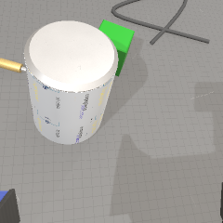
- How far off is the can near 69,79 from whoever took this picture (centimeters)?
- Roughly 20.2 centimeters.
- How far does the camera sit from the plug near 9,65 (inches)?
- It's roughly 12.5 inches from the lens.
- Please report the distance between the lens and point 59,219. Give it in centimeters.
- Somewhere near 25.8 centimeters.
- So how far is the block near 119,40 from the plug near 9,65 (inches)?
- About 5.1 inches.
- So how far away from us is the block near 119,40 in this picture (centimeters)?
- The block near 119,40 sits about 31.4 centimeters away.
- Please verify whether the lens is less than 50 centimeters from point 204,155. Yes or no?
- yes
